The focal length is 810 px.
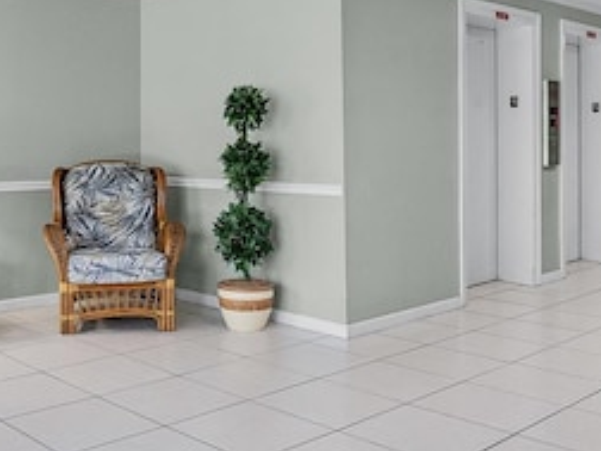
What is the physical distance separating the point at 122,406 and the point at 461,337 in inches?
93.5

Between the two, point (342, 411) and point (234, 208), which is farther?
point (234, 208)

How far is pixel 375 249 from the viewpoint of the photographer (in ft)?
17.7

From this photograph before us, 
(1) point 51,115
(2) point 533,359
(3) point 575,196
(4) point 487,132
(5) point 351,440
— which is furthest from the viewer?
(3) point 575,196

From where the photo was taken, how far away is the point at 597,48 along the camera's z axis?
8318 millimetres

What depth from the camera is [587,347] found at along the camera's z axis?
5.19m

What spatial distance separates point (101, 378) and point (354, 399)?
125 centimetres

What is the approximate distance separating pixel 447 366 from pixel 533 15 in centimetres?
353

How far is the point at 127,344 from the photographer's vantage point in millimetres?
4810

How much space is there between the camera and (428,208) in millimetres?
5811

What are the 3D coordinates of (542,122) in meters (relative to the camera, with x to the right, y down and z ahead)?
(1.92, -0.86, 7.09)

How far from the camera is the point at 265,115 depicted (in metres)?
5.48

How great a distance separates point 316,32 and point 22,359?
2.66 m

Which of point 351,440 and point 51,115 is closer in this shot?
point 351,440

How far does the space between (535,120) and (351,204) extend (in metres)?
2.50

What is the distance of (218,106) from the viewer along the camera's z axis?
5807 millimetres

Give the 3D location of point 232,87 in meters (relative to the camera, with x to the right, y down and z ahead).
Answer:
(-0.48, -0.98, 5.68)

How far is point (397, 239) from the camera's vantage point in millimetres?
5554

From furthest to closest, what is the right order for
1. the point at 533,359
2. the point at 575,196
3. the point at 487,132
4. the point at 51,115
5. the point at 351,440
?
the point at 575,196, the point at 487,132, the point at 51,115, the point at 533,359, the point at 351,440

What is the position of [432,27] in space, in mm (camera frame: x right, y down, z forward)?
(885, -1369, 5759)

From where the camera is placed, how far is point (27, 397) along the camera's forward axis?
12.3 feet

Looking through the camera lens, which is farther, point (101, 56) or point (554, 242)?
point (554, 242)

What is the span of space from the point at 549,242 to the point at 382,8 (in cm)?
300
